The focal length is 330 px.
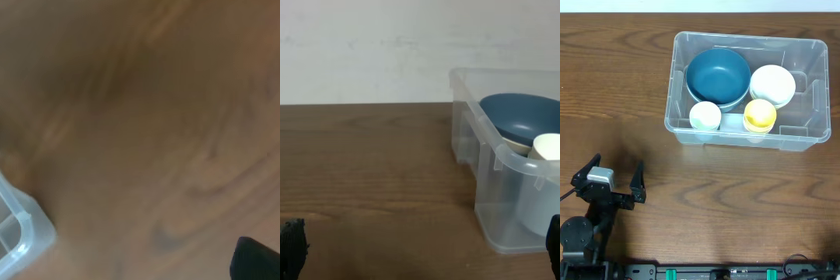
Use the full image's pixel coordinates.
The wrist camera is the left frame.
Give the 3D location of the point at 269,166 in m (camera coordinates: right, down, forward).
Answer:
(0.157, 0.034, 0.447)

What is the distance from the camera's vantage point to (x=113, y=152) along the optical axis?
1.561 feet

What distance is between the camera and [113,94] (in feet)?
1.66

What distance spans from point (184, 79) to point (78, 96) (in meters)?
0.16

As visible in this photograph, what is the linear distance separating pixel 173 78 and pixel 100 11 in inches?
7.10

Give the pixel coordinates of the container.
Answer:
(20, 229)

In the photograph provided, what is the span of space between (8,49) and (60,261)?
380 millimetres

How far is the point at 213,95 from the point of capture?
19.13 inches

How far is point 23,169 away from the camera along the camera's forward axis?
48.5cm

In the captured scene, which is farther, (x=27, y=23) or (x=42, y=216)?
(x=27, y=23)

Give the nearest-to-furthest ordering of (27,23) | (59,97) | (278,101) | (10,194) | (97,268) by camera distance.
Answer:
(10,194) → (97,268) → (278,101) → (59,97) → (27,23)

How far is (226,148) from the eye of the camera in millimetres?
460

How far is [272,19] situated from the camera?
1.679 feet

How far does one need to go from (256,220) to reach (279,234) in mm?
28

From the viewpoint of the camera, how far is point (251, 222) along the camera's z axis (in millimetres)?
428

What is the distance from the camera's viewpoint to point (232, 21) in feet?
1.70

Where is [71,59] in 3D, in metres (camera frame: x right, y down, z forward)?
(-0.114, -0.135, 0.536)

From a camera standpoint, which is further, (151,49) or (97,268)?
(151,49)
